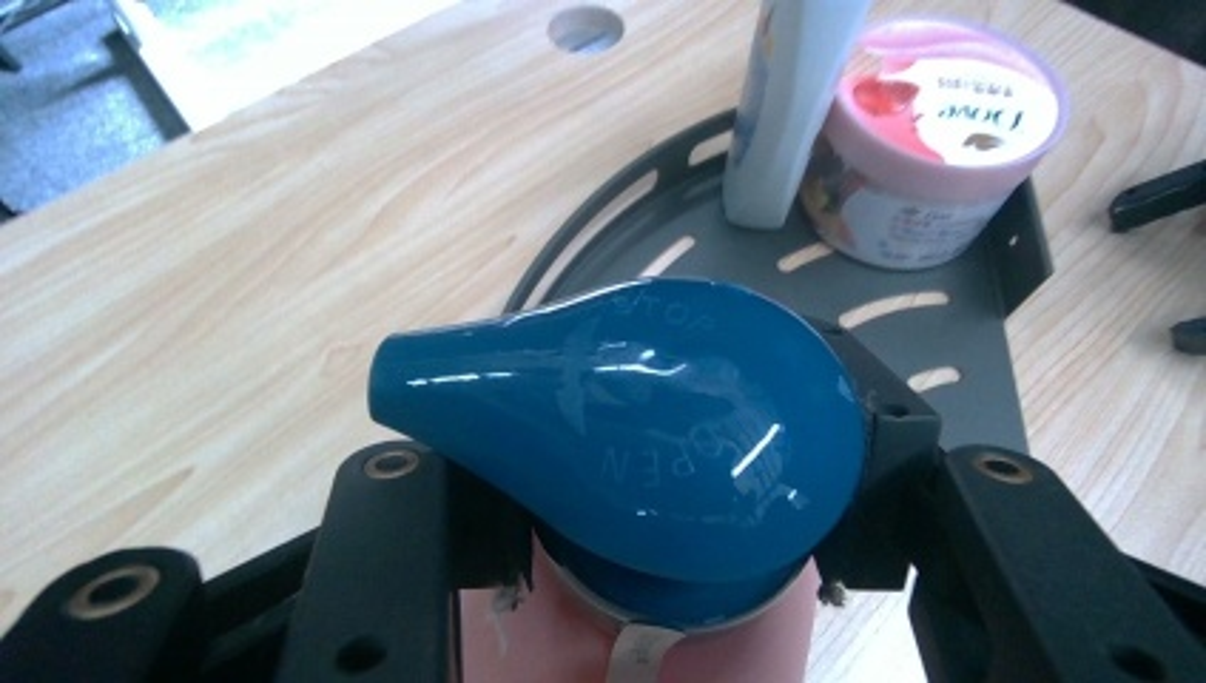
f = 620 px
[request] A hand reaching in from which edge of the photo is more likely to knock the pink Dove jar, left or right?
[reply] right
[request] Hauling the pink Dove jar over to the glossy blue cap at pixel column 647, row 405, which side of the pink Dove jar is the trailing side, left or right?
[reply] right
[request] Which wording, farther from or closer to, turns 'the white bottle at pixel column 806, row 35 is ___ the lens than the glossy blue cap at pixel column 647, row 405' into a correct statement?
[reply] farther from
[request] Picture a shutter sliding down over the image from the top. Which gets covered first: the glossy blue cap at pixel column 647, row 405 or the pink Dove jar?
[reply] the pink Dove jar
[request] If the true camera distance of the pink Dove jar were mistakenly recorded as the distance of the glossy blue cap at pixel column 647, row 405, would the recorded value for the glossy blue cap at pixel column 647, row 405 be too low or too high?
[reply] too high
[request] Taking image rows numbered from the bottom, is the row of the pink Dove jar minus the row of the glossy blue cap at pixel column 647, row 405 positive or negative?
[reply] positive
